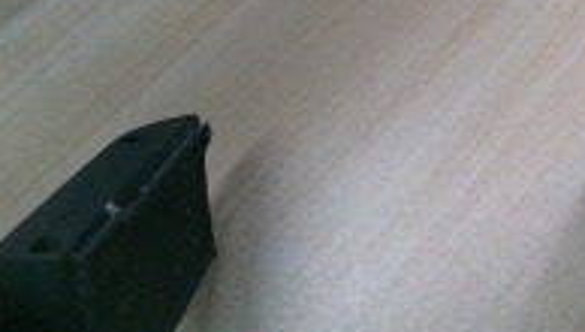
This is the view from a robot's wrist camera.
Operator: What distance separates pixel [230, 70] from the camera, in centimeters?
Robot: 12.1 cm.
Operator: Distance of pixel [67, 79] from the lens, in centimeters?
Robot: 12.5 cm.
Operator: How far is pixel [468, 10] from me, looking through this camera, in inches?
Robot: 4.7 in.
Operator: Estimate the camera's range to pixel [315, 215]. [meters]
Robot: 0.107 m.
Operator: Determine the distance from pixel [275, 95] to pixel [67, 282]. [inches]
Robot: 2.4 in.
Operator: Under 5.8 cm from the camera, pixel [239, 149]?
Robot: No.
